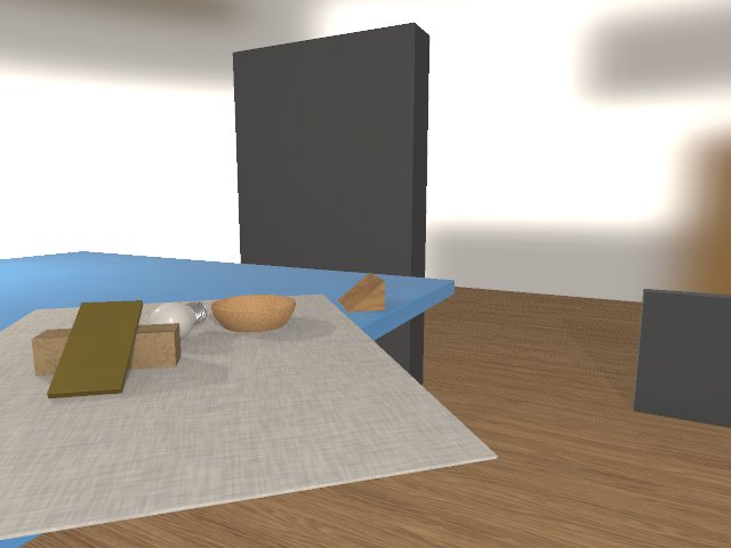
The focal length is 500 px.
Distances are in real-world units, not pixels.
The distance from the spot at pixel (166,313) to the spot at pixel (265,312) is 4.1 in.
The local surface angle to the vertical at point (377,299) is 0 degrees.
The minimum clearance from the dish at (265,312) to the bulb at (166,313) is 0.2 in.
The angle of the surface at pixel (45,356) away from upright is 0 degrees.
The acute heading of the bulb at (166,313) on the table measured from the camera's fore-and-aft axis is 13 degrees.
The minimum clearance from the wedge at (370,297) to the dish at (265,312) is 3.5 in.
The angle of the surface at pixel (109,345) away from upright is 60 degrees.
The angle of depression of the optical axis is 9 degrees.
